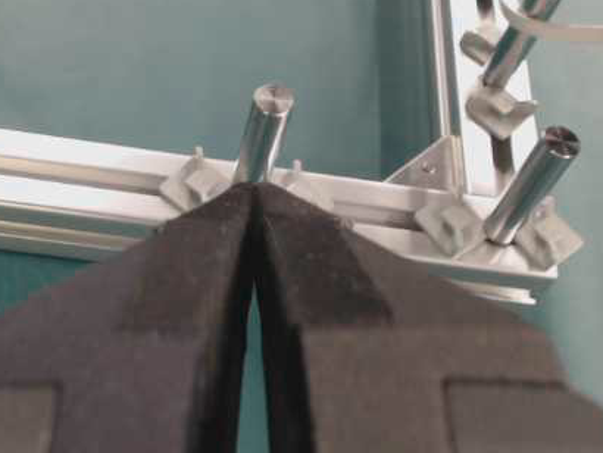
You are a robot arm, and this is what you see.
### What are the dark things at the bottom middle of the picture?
They are the two fingers of a gripper.

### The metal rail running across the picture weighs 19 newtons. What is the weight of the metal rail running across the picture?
It weighs 19 newtons.

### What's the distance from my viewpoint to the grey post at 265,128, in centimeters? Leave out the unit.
27.5

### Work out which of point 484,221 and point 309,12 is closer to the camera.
point 484,221

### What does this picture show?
A dark two-fingered gripper reaches toward a metal rail frame with shiny upright pegs on a blue-green surface.

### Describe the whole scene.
Two silvery metal rails meet at a corner on a blue-green surface, with shiny round pegs standing on them between small grey clips. The dark fingers of a gripper come up from the bottom of the view, with their tips by one of the pegs. Part of a pale curved strip shows at the top right.

